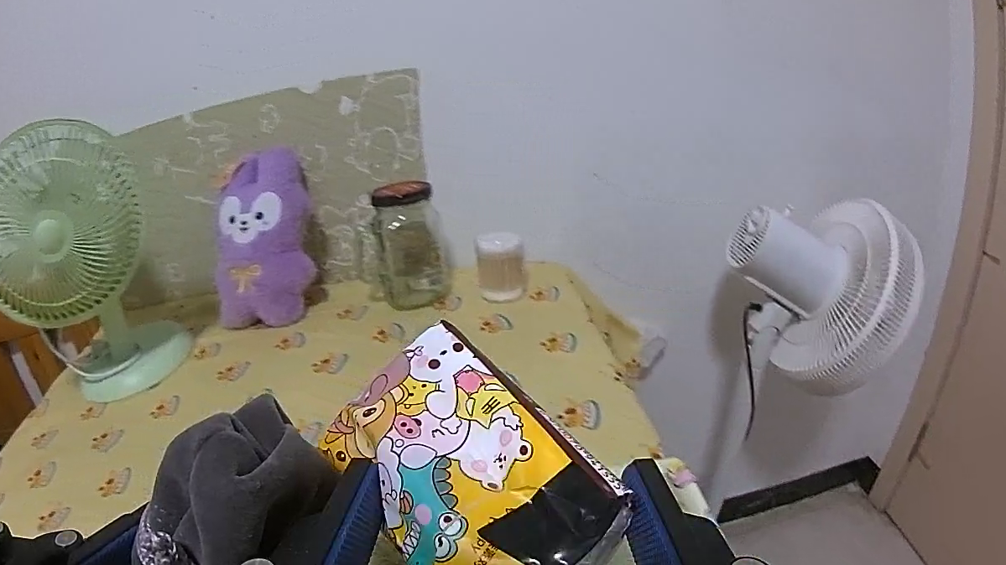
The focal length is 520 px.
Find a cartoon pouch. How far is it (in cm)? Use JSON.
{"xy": [503, 514], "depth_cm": 10.1}
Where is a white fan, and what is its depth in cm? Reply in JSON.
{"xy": [843, 282], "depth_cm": 56.7}
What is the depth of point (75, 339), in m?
0.640
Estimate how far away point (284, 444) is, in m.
0.101
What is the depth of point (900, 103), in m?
0.653
